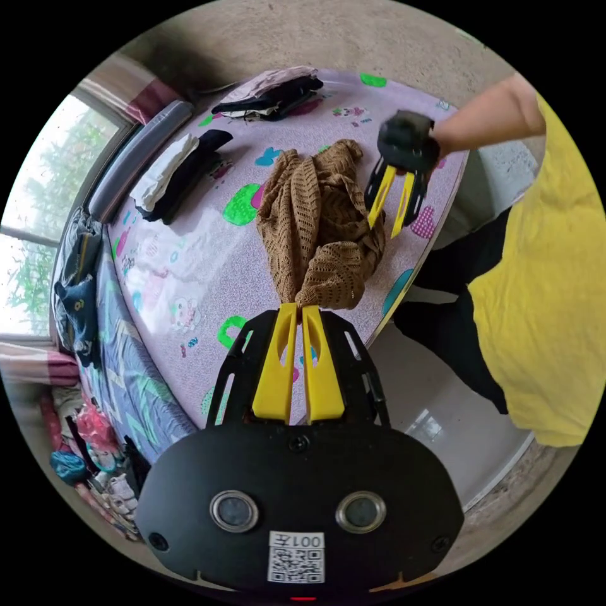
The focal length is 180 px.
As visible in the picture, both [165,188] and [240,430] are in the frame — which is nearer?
[240,430]

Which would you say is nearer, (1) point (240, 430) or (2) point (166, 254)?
(1) point (240, 430)

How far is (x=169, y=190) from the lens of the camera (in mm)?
422

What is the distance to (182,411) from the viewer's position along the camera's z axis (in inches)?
17.36

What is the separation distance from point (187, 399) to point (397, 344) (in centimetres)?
110.3

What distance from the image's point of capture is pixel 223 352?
0.43 m

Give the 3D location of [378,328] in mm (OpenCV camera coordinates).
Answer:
(150, 42, 345)

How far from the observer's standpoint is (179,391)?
465 mm

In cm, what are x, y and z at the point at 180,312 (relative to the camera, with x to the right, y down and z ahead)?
(-39.2, 1.3, 47.8)

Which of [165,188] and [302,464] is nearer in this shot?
[302,464]

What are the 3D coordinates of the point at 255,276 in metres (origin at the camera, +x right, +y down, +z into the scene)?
(-0.123, -0.079, 0.429)

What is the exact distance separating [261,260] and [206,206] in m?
0.32

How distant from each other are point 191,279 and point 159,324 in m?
0.22

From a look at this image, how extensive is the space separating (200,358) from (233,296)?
213 mm

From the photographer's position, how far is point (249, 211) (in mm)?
448

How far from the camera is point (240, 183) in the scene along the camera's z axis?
1.526ft

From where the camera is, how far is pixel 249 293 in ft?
1.41

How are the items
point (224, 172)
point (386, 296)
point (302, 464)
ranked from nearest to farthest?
point (302, 464)
point (386, 296)
point (224, 172)

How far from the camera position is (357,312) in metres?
0.37

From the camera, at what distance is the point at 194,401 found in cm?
45.0

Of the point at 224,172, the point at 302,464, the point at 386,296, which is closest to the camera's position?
the point at 302,464

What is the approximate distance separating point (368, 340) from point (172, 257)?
0.66 meters

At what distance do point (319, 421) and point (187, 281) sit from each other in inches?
22.40
